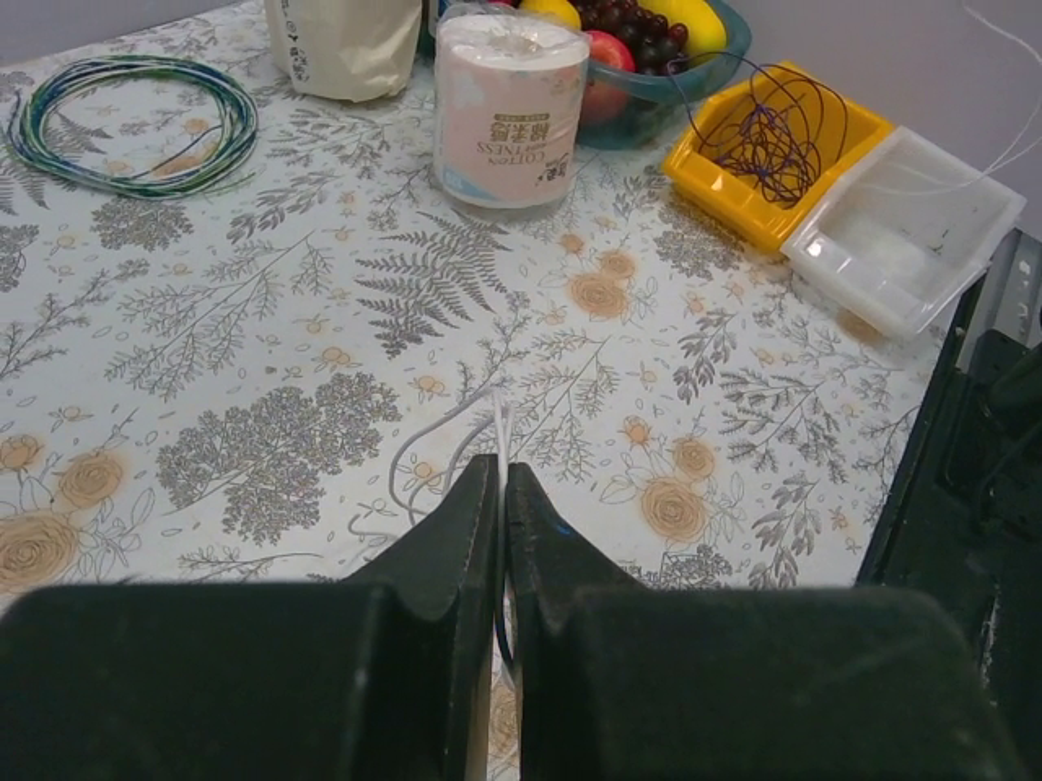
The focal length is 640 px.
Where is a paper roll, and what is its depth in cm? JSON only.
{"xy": [508, 69], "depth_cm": 40.9}
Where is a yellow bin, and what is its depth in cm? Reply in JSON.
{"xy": [728, 196], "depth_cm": 51.6}
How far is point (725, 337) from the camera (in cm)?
46.9
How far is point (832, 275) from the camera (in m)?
0.493
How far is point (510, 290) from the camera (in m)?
0.453
